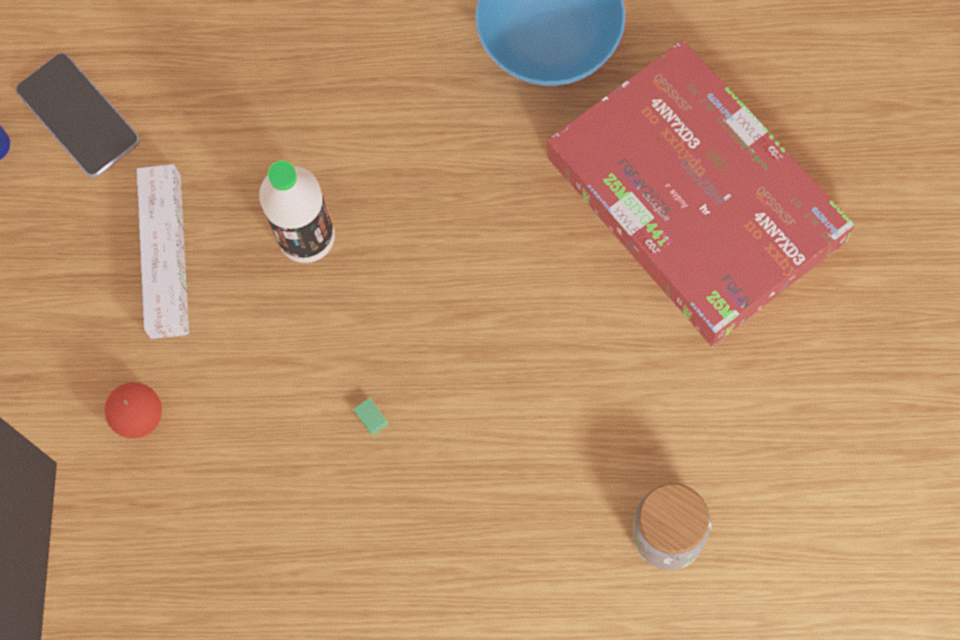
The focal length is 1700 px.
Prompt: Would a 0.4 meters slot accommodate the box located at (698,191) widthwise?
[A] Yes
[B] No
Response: A

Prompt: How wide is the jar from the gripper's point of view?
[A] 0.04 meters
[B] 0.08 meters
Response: B

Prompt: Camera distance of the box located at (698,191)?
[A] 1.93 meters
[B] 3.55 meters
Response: A

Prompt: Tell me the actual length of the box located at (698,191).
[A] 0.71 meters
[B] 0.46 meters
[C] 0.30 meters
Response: C

